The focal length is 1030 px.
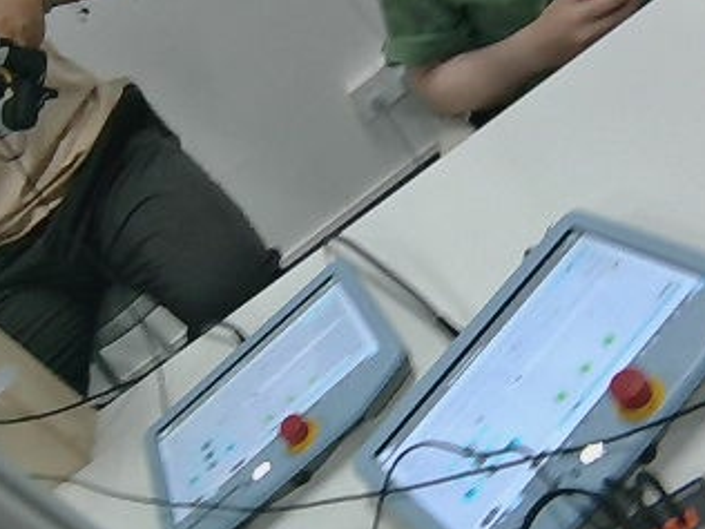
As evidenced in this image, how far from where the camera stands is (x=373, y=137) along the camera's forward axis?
8.199ft

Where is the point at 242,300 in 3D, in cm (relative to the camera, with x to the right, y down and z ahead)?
(-14.6, 4.7, 135.6)

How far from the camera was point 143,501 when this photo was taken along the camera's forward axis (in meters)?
1.094

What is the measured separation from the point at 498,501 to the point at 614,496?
0.335ft

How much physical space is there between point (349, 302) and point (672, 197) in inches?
12.97

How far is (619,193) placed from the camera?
946mm

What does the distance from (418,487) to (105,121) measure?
0.920 meters

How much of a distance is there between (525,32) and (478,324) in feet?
1.728

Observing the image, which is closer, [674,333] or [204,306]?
[674,333]

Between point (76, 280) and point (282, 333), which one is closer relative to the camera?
point (282, 333)

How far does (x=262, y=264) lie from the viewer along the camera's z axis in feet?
4.547

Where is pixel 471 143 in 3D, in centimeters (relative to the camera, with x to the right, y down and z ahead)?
(13.4, -13.6, 116.8)

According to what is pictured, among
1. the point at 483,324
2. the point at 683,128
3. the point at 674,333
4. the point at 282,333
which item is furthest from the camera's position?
the point at 282,333

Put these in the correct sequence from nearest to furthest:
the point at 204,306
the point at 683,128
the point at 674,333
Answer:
the point at 674,333 → the point at 683,128 → the point at 204,306

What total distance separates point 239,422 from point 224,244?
394mm

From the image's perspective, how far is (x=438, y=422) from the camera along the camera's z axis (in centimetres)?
85.0

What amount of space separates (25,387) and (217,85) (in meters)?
1.287

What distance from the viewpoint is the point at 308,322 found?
1.075m

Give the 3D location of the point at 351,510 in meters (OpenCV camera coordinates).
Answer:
(-0.001, 0.212, 0.892)

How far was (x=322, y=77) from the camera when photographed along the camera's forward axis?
2397 millimetres

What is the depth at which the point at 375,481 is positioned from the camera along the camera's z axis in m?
0.848

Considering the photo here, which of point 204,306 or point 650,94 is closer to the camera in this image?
point 650,94

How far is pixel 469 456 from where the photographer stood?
2.636ft
